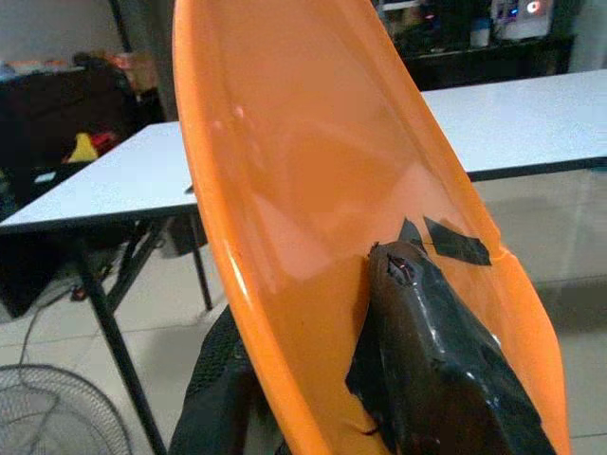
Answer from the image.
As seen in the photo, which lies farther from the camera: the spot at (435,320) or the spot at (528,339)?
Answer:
The spot at (528,339)
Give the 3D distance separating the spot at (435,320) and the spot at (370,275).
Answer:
~2.5 cm
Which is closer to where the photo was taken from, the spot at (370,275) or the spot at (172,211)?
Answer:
The spot at (370,275)
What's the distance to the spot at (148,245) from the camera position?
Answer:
~81.0 cm
